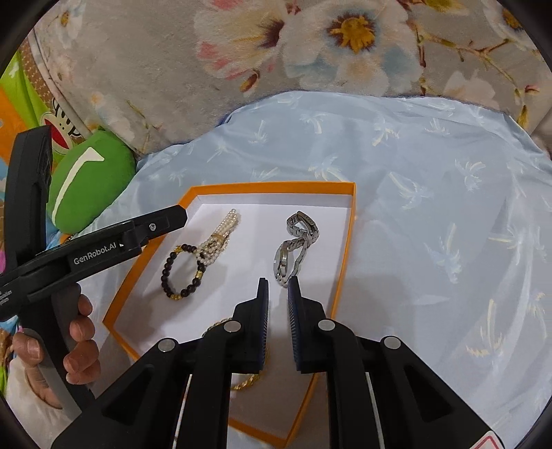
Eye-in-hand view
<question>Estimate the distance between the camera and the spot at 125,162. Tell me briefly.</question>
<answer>18.1 in, roughly.</answer>
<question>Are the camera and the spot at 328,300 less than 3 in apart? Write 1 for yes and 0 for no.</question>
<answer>0</answer>
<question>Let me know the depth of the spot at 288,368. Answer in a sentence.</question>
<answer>It's roughly 4.9 in from the lens.</answer>
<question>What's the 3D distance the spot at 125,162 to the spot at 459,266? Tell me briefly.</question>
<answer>Somewhere around 27.5 in.</answer>
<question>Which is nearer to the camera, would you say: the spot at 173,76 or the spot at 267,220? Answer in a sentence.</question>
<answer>The spot at 267,220 sits closer.</answer>
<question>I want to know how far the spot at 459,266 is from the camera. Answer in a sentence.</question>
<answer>It's about 4.9 in away.</answer>
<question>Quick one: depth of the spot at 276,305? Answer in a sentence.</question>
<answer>It's 6.3 in away.</answer>
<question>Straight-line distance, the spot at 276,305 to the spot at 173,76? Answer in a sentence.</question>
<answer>They're about 17.0 in apart.</answer>
